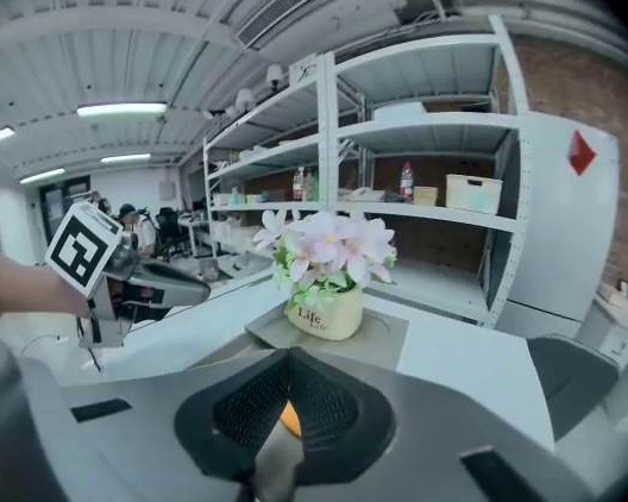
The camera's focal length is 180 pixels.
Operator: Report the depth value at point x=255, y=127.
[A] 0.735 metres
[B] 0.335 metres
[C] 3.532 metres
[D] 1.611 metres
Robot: [D] 1.611 metres
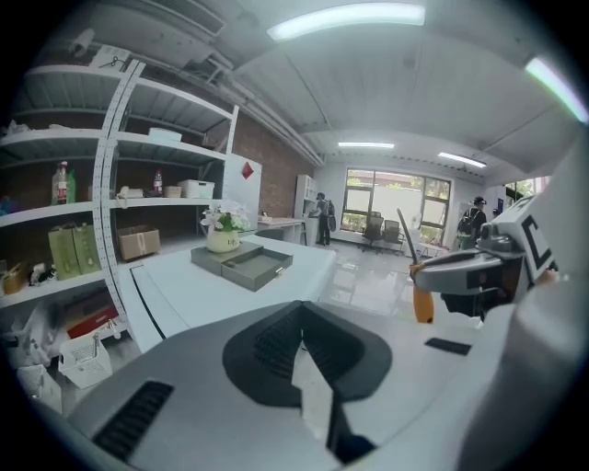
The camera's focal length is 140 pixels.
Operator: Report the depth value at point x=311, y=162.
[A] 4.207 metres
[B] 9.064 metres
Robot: [A] 4.207 metres
